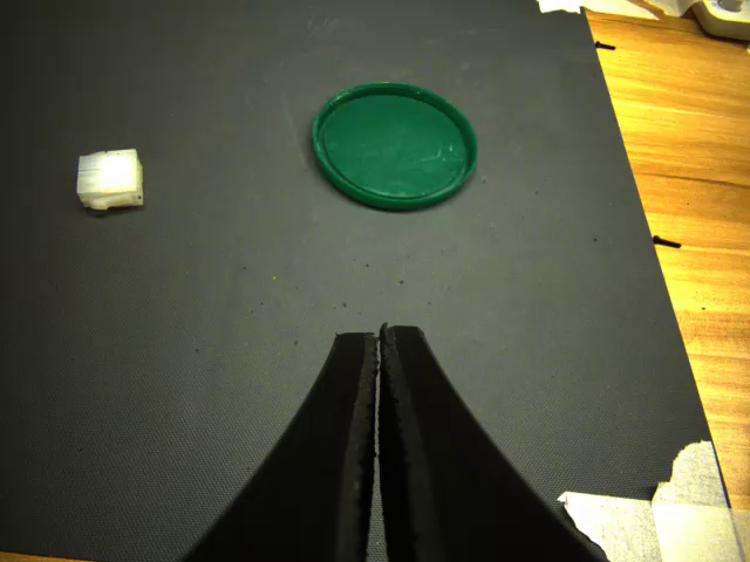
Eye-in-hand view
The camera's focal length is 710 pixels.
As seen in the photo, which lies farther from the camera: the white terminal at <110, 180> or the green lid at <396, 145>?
The green lid.
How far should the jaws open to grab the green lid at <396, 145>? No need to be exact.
Approx. 10 cm.
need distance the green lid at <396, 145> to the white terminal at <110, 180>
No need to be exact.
Approx. 16 cm.
